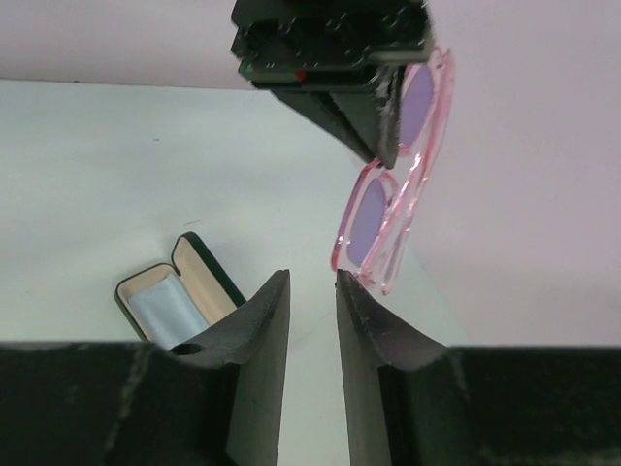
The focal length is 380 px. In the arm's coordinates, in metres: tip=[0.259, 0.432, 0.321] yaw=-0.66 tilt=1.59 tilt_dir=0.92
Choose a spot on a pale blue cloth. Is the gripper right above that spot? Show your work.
Pale blue cloth: pixel (163, 309)
Going straight down, the gripper lands at: (149, 437)
Gap right in the picture: about -0.020 m (as if seen from straight overhead; perspective puts the point's pixel right of the landing spot)
Gap up in the picture: about 0.124 m
Picture right, in the arm's axes = (cos(yaw), sin(yaw)) = (cos(-0.66), sin(-0.66)) = (0.790, -0.613)
Picture up, in the arm's axes = (-sin(yaw), cos(yaw)) = (0.613, 0.790)
Move = gap right * picture right + gap up * picture up = -0.020 * (0.790, -0.613) + 0.124 * (0.613, 0.790) = (0.060, 0.110) m
Goal = tip + move = (0.259, 0.432) + (0.060, 0.110) = (0.319, 0.542) m
Length of the move = sqrt(0.060^2 + 0.110^2) = 0.125 m
Lined up (within 0.02 m)? 0.125 >= 0.02, so no
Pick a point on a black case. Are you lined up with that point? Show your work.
Black case: pixel (199, 272)
Going straight down, the gripper lands at: (149, 437)
Gap right in the picture: about -0.002 m
Gap up in the picture: about 0.144 m
Picture right, in the arm's axes = (cos(yaw), sin(yaw)) = (cos(-0.66), sin(-0.66)) = (0.790, -0.613)
Picture up, in the arm's axes = (-sin(yaw), cos(yaw)) = (0.613, 0.790)
Move = gap right * picture right + gap up * picture up = -0.002 * (0.790, -0.613) + 0.144 * (0.613, 0.790) = (0.087, 0.115) m
Goal = tip + move = (0.259, 0.432) + (0.087, 0.115) = (0.346, 0.547) m
Length of the move = sqrt(0.087^2 + 0.115^2) = 0.144 m
Lined up (within 0.02 m)? 0.144 >= 0.02, so no
